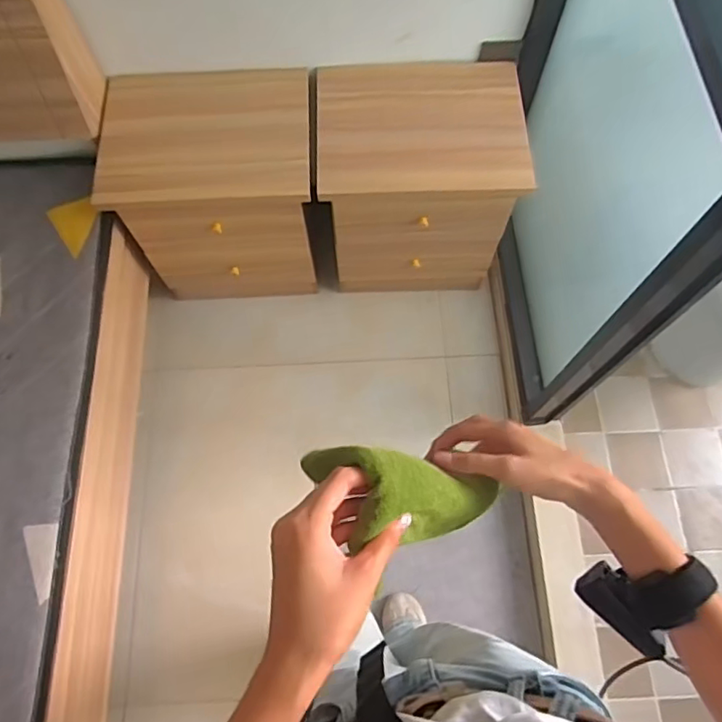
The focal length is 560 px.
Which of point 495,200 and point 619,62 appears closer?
point 619,62

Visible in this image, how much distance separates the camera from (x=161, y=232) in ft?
4.423

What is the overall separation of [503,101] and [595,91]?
0.206m

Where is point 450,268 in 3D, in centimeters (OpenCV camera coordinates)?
(24.0, -24.8, 150.4)

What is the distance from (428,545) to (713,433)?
2.866 feet

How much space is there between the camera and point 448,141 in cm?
128.7

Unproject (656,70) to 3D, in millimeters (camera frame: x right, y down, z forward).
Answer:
(486, -477, 923)

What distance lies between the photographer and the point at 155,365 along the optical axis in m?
1.613

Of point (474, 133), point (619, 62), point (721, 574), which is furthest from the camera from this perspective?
point (721, 574)

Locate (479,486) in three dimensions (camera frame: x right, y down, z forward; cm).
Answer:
(9.6, 10.2, 45.6)

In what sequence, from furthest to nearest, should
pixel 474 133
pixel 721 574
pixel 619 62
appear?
pixel 721 574 > pixel 474 133 > pixel 619 62

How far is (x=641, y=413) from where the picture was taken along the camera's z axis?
62.66 inches

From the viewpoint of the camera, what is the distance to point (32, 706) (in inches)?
36.23

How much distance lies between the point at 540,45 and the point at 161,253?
102.3cm

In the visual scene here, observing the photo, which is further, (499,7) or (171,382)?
(171,382)

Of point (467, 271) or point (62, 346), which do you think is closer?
point (62, 346)

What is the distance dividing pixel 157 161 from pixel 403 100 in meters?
0.584

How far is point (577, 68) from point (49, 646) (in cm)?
149.8

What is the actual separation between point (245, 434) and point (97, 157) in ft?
2.592

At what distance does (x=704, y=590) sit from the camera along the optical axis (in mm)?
377

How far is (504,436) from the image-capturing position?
1.566 ft

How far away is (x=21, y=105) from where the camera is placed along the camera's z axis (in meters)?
1.207

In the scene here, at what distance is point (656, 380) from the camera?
5.444 feet
